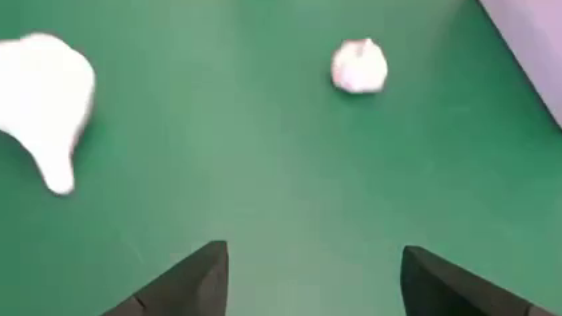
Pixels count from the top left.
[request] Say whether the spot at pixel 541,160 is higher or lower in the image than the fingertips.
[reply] In the image, the spot at pixel 541,160 appears higher than the fingertips.
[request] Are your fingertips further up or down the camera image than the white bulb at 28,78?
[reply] The fingertips are further down in the camera image.
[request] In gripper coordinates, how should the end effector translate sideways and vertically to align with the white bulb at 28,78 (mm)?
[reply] Go 136 mm left and 30 mm up.
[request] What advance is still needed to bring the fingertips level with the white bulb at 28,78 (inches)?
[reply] Roughly 5 in ahead of the tips.
